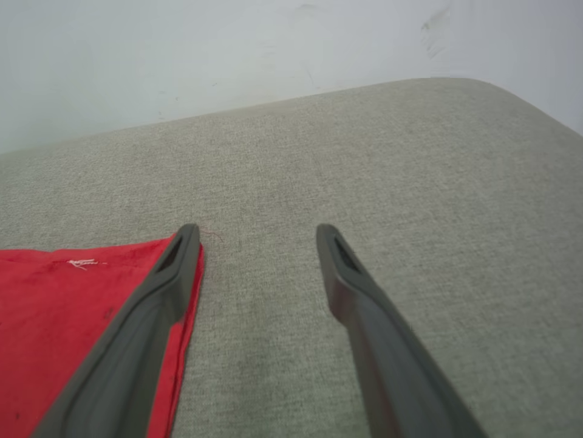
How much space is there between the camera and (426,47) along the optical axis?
0.516 m

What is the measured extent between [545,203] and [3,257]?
1.222 ft

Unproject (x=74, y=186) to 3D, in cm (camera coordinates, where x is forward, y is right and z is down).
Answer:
(25.0, -20.1, -3.0)

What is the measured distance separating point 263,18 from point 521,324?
47.9cm

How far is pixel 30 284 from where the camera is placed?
0.167 meters

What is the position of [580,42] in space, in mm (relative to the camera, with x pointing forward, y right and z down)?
(559, 521, -318)

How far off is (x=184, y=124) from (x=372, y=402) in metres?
0.343

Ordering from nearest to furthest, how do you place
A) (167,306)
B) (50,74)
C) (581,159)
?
(167,306) → (581,159) → (50,74)

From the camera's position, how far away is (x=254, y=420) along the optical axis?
5.03 inches

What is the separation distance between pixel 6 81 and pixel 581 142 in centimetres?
74.0

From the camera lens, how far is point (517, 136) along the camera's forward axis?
10.71 inches

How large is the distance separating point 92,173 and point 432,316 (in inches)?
11.81

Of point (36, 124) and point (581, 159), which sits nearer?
point (581, 159)

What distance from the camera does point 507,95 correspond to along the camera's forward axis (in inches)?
13.53

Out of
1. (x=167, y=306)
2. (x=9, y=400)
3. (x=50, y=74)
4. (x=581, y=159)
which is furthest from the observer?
(x=50, y=74)

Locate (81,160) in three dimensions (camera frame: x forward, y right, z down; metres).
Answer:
(0.289, -0.224, -0.063)

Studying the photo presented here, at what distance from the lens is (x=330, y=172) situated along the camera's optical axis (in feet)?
0.784

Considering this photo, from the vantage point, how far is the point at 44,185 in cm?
25.8

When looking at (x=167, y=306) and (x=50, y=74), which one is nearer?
(x=167, y=306)

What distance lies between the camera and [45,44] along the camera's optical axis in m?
0.393

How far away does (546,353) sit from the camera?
146 millimetres

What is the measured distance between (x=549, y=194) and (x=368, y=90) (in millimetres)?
220

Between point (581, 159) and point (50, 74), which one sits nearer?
point (581, 159)
